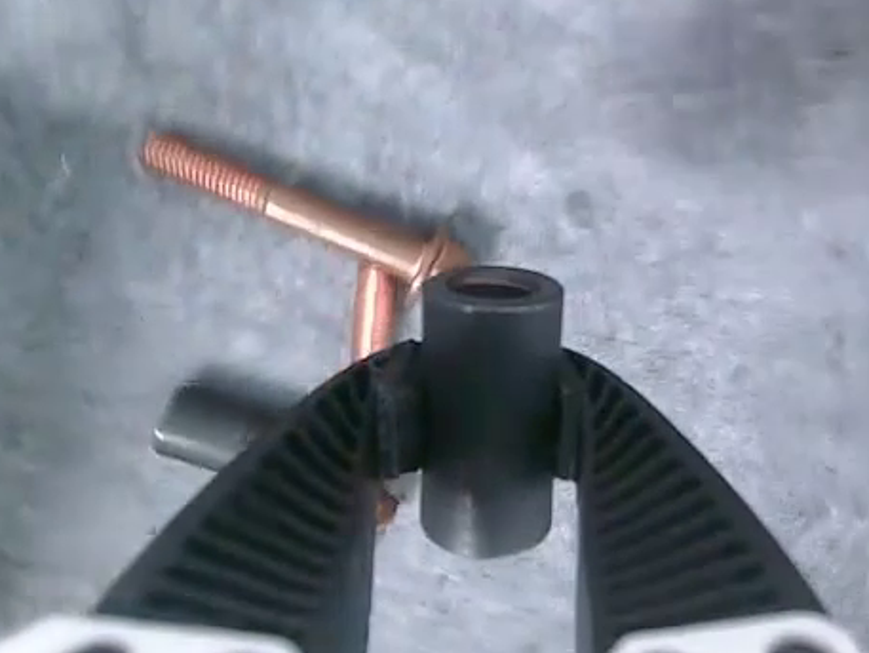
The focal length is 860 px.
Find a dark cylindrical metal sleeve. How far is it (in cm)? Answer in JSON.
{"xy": [493, 320], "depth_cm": 11.3}
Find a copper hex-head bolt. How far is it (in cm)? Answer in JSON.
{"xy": [409, 257], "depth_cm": 19.5}
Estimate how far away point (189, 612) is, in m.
0.080
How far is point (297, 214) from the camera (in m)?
0.193
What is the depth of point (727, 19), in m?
0.182
